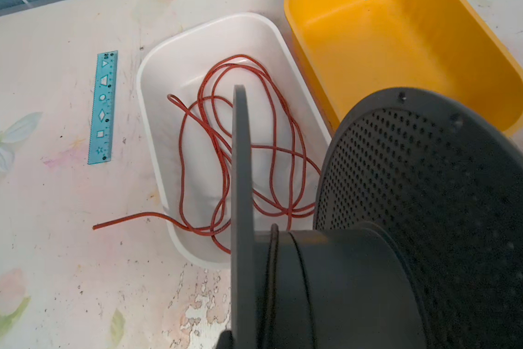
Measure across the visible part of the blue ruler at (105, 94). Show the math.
True span ≈ 15.8 cm
Endpoints: (99, 163), (109, 52)
Span in pixels = sqrt((109 - 99)^2 + (163 - 52)^2) = 111 px
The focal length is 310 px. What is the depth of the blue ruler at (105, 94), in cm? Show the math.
Distance from the camera = focal length * true span / span in pixels = 310 * 15.8 / 111 = 44.1 cm
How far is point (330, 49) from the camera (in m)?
0.39
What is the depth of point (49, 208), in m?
0.38
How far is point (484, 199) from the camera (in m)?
0.08
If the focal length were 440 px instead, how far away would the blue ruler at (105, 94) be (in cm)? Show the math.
Distance from the camera = focal length * true span / span in pixels = 440 * 15.8 / 111 = 62.6 cm
